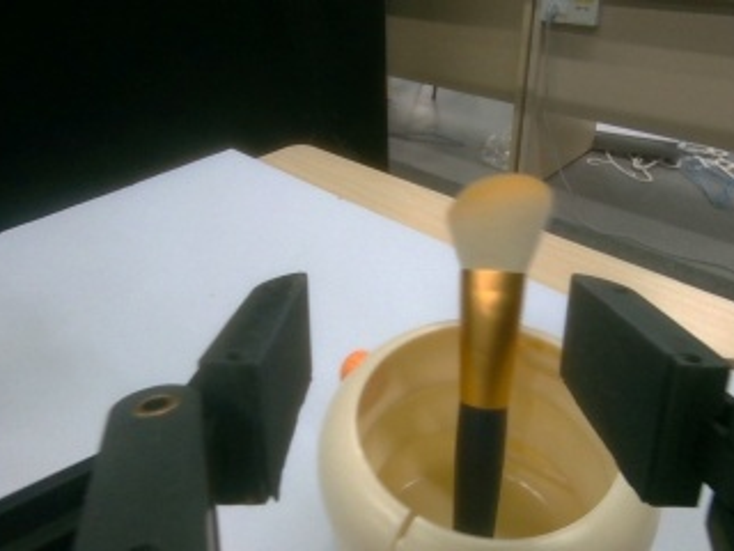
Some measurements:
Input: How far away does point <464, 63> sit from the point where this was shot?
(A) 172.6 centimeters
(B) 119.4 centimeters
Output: (A) 172.6 centimeters
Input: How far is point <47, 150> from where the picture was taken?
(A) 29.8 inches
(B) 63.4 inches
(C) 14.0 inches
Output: (A) 29.8 inches
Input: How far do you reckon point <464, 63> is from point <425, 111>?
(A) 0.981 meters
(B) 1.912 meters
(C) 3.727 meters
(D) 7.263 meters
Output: (A) 0.981 meters
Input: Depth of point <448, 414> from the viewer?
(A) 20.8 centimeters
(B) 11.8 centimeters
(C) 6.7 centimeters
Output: (A) 20.8 centimeters
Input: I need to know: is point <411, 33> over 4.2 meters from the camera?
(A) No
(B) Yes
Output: (A) No
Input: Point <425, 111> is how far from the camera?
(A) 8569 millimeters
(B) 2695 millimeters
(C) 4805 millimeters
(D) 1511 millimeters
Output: (B) 2695 millimeters
